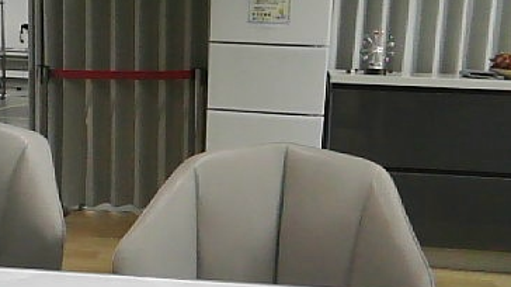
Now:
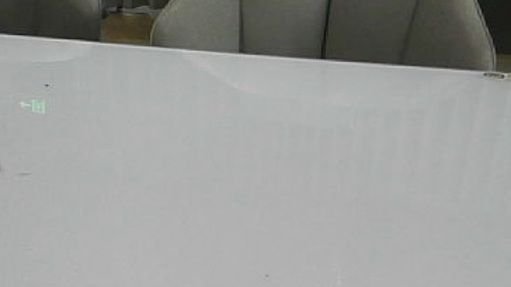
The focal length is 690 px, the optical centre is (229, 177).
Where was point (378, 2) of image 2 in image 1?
[323, 226]
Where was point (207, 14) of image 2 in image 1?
[165, 240]
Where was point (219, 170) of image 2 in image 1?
out of view
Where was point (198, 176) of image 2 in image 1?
out of view
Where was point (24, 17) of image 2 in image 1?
out of view
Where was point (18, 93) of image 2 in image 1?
out of view
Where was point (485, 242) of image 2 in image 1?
out of view
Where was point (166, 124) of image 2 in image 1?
out of view
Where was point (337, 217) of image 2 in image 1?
out of view
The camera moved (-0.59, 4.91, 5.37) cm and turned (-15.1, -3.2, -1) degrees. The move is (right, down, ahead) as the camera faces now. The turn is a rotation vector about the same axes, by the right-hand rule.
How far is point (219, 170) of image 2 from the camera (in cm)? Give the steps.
Match in image 1: out of view, so can't triangulate
Depth by eye ≈ 59.2 cm
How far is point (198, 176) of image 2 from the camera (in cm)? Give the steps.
Match in image 1: out of view, so can't triangulate
Depth by eye ≈ 57.9 cm
